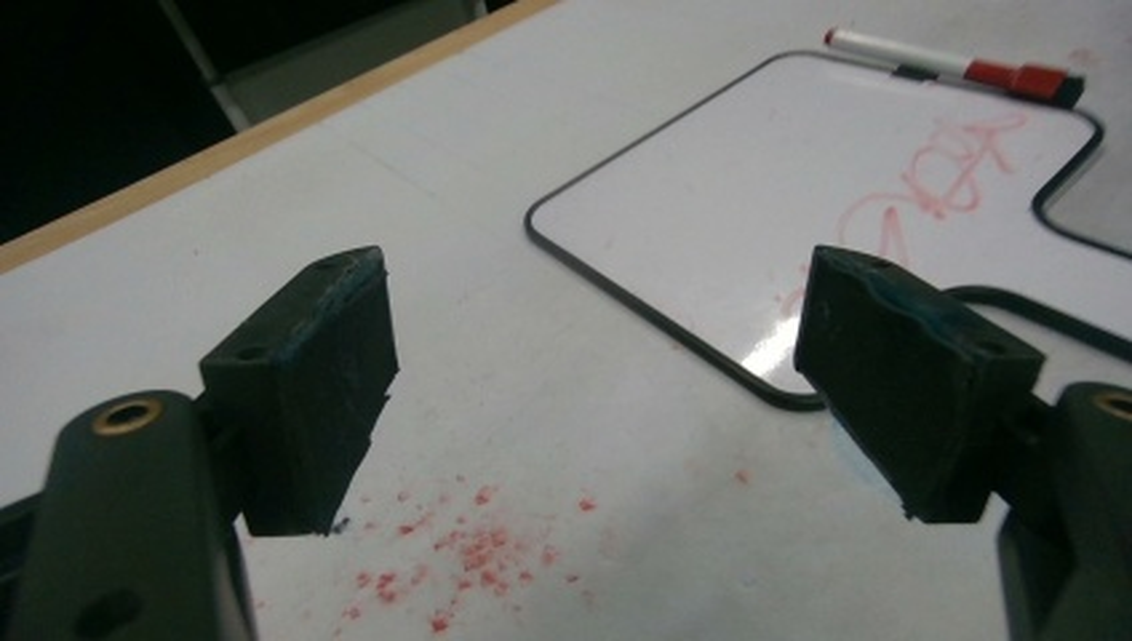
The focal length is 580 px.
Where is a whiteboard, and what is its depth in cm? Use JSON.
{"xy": [834, 153], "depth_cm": 25.6}
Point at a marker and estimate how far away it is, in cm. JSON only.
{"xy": [1031, 81], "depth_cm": 25.5}
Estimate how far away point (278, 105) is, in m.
1.490
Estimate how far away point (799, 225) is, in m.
0.228
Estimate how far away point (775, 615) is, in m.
0.138
